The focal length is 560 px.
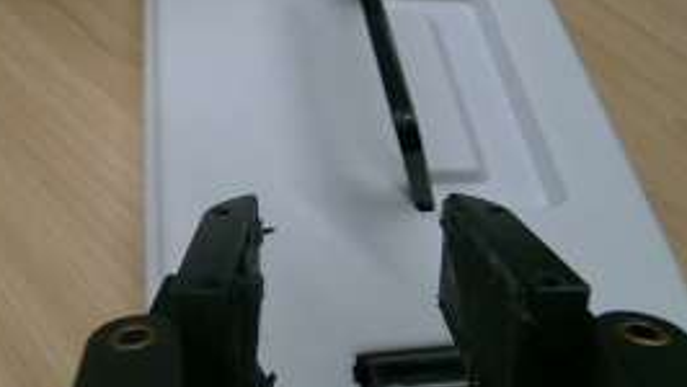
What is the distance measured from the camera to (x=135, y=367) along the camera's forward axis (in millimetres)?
61

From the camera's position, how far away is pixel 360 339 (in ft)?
0.53

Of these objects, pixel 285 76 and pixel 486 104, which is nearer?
pixel 285 76

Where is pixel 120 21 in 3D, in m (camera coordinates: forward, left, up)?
(0.237, 0.097, 0.074)

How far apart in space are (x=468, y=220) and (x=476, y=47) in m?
0.18

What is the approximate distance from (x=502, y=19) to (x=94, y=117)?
0.586ft

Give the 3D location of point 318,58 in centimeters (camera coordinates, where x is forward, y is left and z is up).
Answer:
(21.5, 1.0, 5.2)

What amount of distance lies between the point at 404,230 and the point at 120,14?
6.22 inches

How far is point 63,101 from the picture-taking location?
8.26 inches

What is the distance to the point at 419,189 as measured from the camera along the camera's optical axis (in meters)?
0.18

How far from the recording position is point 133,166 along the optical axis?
20.3 centimetres

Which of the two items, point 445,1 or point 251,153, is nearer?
point 251,153

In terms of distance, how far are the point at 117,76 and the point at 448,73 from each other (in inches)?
5.36

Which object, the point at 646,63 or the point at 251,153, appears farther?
the point at 646,63

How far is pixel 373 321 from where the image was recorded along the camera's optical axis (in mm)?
164

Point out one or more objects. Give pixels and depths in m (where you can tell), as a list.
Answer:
- handle (386, 47)
- lid (275, 125): 0.193 m

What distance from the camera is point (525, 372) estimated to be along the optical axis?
7.3 cm

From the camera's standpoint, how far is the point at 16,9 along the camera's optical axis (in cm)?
22.8
